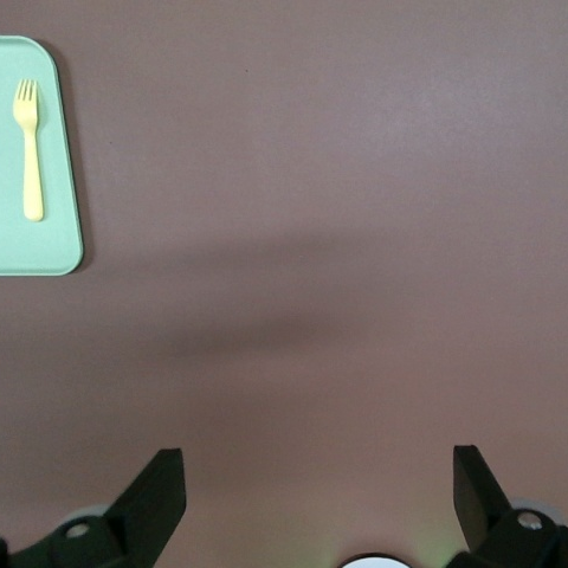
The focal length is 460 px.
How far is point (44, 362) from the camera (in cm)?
58.2
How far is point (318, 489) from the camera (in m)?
0.609
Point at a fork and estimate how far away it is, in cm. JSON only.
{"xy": [24, 103], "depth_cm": 50.7}
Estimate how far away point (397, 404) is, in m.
0.576
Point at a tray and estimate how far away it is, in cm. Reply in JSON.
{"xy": [8, 245], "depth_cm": 55.1}
